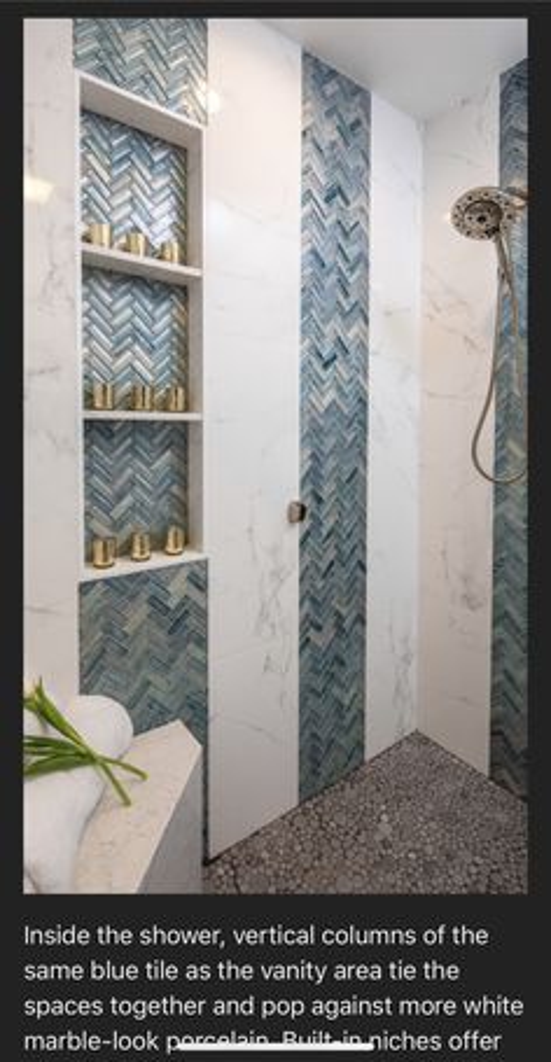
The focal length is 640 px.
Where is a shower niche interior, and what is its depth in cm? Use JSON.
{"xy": [141, 325], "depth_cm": 167.6}
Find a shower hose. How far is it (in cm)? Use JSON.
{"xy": [496, 355], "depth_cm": 195.2}
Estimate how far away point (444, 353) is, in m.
2.246
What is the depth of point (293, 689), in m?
1.991
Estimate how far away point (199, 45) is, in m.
1.658
